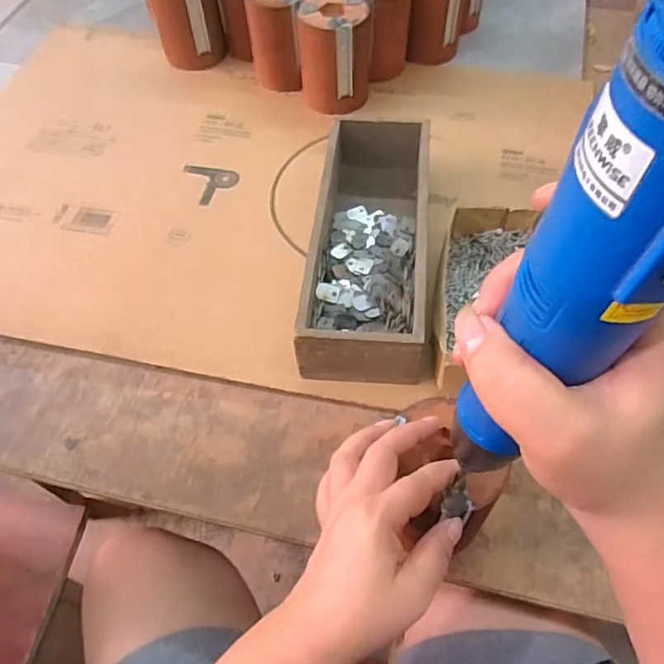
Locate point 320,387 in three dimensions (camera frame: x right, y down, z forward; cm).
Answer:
(-0.9, 4.9, 47.7)

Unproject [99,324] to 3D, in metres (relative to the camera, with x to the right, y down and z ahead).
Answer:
(-0.209, -0.004, 0.518)

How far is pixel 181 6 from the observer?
0.708 metres

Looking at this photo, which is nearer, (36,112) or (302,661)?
(302,661)

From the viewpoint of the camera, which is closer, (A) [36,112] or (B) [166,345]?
(B) [166,345]

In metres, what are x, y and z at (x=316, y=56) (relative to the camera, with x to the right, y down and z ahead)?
(-0.016, -0.301, 0.652)

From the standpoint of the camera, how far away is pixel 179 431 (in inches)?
18.56

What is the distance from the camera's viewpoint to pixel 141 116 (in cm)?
70.4

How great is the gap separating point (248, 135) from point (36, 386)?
365mm

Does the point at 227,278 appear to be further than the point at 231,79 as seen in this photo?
No

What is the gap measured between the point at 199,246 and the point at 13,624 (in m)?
0.455

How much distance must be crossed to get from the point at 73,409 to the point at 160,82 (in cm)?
45.3

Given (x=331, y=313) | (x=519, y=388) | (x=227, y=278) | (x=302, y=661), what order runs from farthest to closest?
(x=227, y=278)
(x=331, y=313)
(x=302, y=661)
(x=519, y=388)

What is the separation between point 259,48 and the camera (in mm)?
701

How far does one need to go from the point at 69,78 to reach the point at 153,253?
342 mm

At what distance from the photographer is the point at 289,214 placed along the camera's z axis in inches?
23.79

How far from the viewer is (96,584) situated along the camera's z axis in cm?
50.2

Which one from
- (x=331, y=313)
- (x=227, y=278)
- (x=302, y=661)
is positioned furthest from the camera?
(x=227, y=278)

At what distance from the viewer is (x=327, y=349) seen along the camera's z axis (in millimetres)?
441

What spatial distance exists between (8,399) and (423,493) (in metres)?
0.388

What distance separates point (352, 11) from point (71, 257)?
0.400m

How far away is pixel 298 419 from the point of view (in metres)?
0.473

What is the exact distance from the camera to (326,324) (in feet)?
1.549
